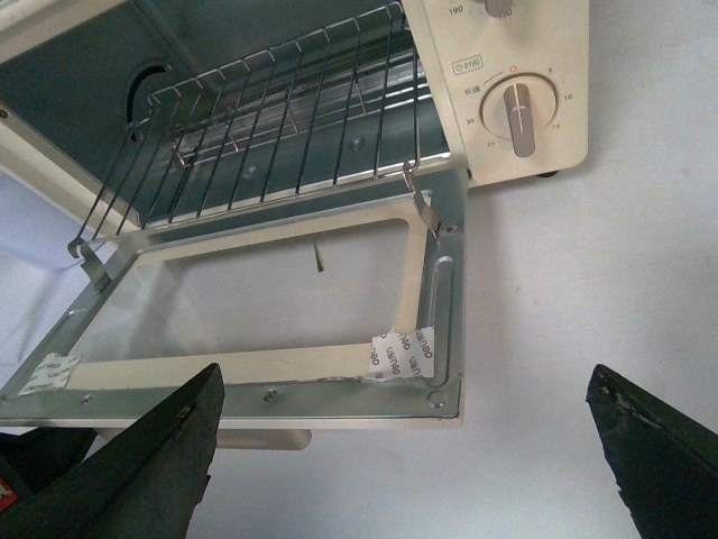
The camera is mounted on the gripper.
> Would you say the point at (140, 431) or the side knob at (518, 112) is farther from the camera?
The side knob at (518, 112).
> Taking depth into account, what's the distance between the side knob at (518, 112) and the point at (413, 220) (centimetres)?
8.1 cm.
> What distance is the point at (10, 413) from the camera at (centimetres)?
25.6 cm.
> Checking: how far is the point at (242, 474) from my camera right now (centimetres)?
25.9 cm.
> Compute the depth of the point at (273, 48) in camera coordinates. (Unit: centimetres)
40.6 cm.
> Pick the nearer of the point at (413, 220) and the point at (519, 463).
The point at (519, 463).
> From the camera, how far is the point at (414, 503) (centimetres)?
21.6 cm.
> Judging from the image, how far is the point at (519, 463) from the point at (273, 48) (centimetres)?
38.7 cm.
